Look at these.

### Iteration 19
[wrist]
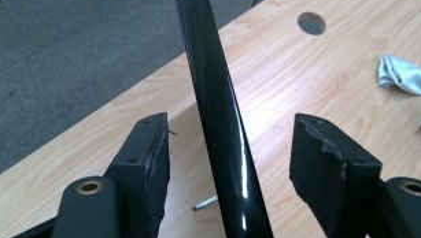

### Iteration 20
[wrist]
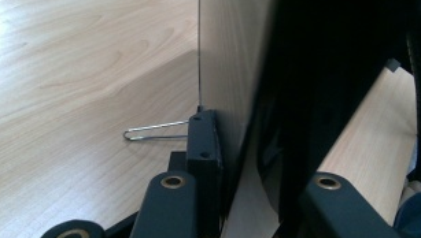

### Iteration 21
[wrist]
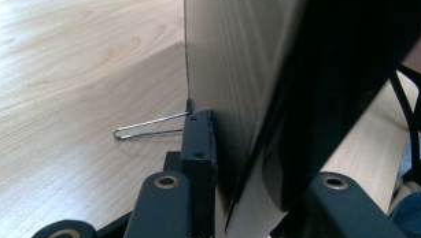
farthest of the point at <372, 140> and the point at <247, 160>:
the point at <372, 140>
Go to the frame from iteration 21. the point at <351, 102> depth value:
0.04 m
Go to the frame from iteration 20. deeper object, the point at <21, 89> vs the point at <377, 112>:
the point at <377, 112>
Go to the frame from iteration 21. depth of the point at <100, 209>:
0.23 m
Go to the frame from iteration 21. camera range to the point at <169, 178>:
0.08 m
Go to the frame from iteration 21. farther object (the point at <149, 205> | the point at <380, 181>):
the point at <380, 181>
